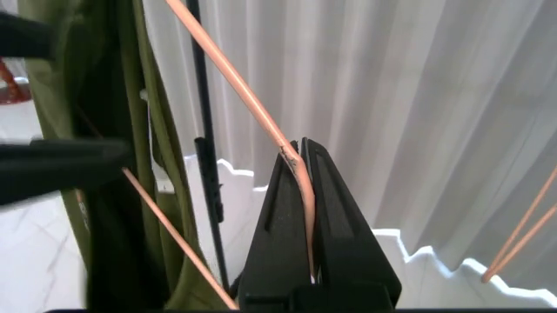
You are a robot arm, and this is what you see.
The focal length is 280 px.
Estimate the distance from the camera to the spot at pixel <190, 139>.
Approximately 1724 mm.
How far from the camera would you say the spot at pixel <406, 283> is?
Depth: 1156 mm.
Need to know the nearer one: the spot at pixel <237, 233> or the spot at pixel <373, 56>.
The spot at pixel <373, 56>, I think.
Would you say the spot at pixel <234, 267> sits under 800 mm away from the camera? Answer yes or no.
No
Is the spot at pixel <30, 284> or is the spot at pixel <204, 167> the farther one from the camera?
The spot at pixel <30, 284> is further.
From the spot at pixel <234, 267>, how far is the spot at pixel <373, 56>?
Roughly 1002 mm.
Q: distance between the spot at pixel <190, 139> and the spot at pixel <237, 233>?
They're about 693 mm apart.
